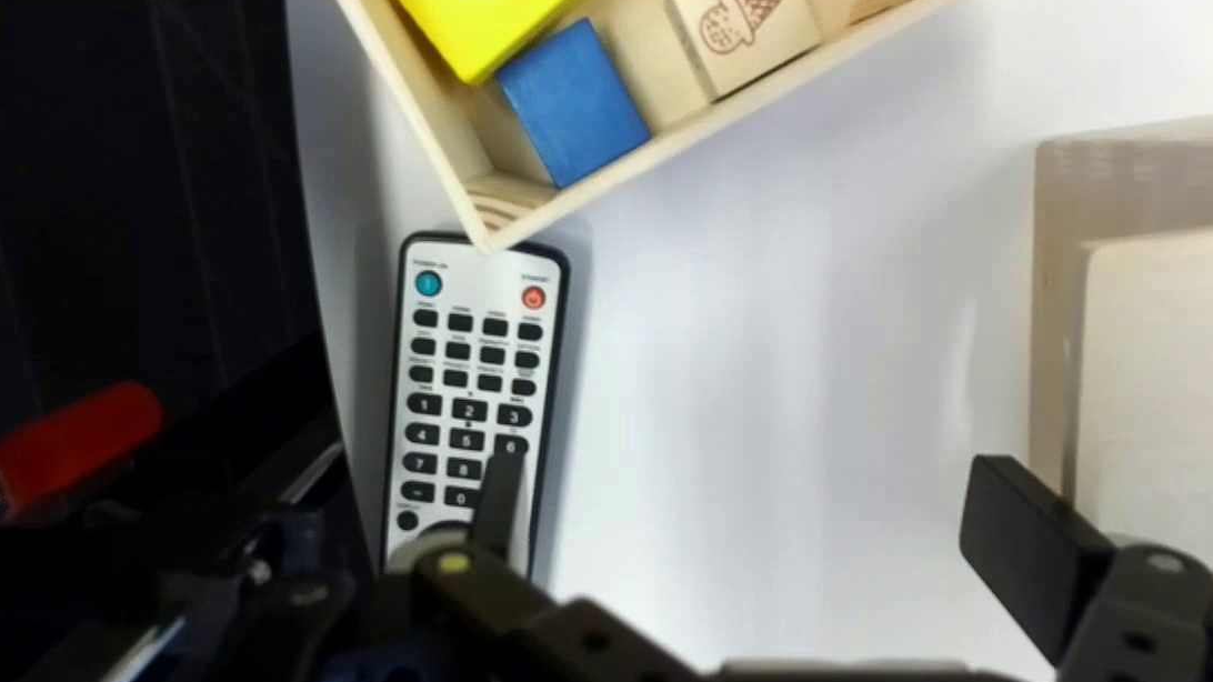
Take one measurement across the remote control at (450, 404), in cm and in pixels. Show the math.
True span ≈ 4.9 cm
Endpoints: (392, 399), (551, 414)
Span in the image = sqrt((551 - 392)^2 + (414 - 399)^2) = 160 px
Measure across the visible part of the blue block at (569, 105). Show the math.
True span ≈ 2.9 cm
Endpoints: (526, 130), (619, 78)
Span in the image = sqrt((619 - 526)^2 + (130 - 78)^2) = 107 px
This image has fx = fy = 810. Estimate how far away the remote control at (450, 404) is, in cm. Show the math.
Distance = focal length * true span / span in the image = 810 * 4.9 / 160 = 24.8 cm
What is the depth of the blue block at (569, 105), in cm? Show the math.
Distance = focal length * true span / span in the image = 810 * 2.9 / 107 = 22.0 cm
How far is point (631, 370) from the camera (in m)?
0.266
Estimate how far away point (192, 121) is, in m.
1.003
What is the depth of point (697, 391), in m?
0.268
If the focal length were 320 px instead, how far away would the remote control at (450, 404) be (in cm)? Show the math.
Distance = focal length * true span / span in the image = 320 * 4.9 / 160 = 9.8 cm
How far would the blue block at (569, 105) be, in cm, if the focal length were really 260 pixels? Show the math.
Distance = focal length * true span / span in the image = 260 * 2.9 / 107 = 7.0 cm
